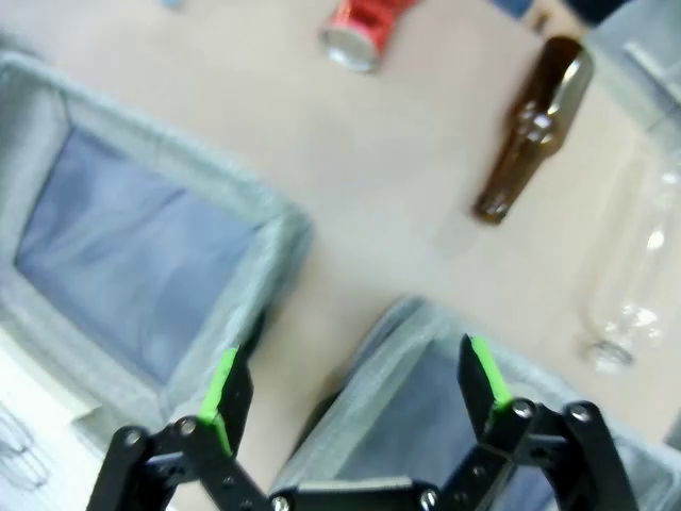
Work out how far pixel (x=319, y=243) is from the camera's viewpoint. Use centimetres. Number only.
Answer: 28.4
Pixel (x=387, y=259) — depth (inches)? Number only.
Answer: 11.2
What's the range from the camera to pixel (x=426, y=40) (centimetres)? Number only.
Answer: 29.2
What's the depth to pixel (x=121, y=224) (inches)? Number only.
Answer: 10.3
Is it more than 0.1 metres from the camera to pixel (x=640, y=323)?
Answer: Yes.
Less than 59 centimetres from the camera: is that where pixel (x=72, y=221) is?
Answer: Yes.
